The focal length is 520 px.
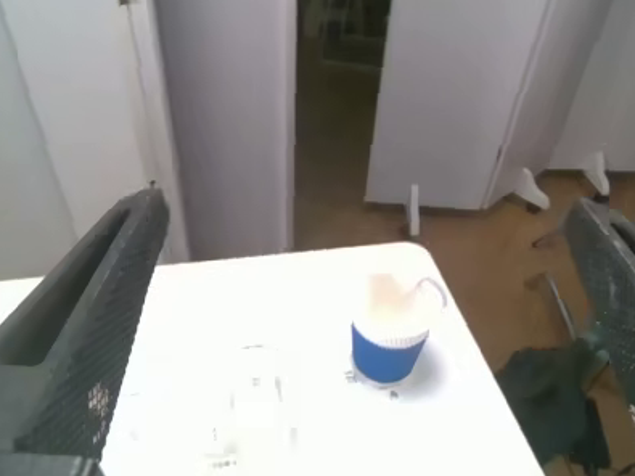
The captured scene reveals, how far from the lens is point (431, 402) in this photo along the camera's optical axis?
0.47 meters

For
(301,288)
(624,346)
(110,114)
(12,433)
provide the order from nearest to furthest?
1. (12,433)
2. (624,346)
3. (301,288)
4. (110,114)

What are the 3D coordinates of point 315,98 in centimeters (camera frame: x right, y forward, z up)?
(-0.6, 235.7, 62.9)

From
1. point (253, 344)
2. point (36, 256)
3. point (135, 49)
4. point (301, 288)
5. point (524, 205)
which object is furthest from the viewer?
point (524, 205)

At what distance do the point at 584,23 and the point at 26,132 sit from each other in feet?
4.97

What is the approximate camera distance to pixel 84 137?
110.5 centimetres

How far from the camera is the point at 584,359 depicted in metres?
1.17

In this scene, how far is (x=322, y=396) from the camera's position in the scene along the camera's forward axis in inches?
18.52

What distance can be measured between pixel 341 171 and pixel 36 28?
1.18 meters

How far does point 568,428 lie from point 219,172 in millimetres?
999

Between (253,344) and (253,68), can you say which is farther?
(253,68)

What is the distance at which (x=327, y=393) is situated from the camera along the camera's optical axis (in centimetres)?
47.3

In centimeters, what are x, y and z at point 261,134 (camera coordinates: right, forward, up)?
(-12.5, 116.3, 23.1)

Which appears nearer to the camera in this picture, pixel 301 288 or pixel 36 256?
pixel 301 288

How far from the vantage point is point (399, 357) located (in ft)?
1.47

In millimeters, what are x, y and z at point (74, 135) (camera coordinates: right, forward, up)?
(-527, 1132, 222)

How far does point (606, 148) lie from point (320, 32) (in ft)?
4.79

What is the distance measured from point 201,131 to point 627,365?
1.21 meters

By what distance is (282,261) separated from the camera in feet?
1.96

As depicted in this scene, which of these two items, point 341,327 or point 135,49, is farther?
point 135,49

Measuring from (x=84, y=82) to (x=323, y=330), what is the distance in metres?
0.75

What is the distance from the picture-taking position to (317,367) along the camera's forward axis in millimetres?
493

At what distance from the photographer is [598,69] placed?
66.96 inches
